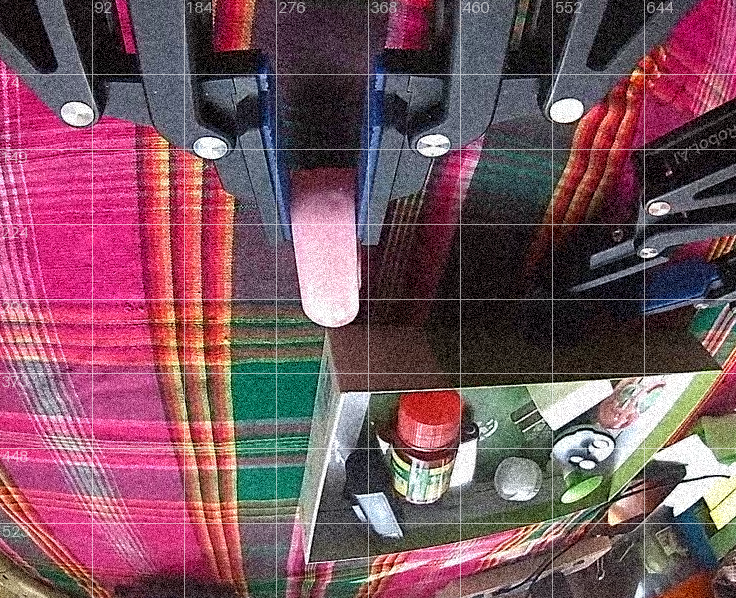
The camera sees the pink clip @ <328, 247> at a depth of 11.6cm.
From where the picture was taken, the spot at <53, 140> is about 10.0cm away.
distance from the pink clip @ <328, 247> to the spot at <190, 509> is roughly 19.8cm
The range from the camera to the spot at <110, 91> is 6.5cm.
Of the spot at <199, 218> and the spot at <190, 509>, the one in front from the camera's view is the spot at <199, 218>.
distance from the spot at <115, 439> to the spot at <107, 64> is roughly 17.4cm
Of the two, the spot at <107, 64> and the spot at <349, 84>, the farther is the spot at <349, 84>.
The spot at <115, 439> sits 17.5cm from the camera.
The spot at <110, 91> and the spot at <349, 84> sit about 7.0cm from each other.
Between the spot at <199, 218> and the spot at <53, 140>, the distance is 5.5cm.
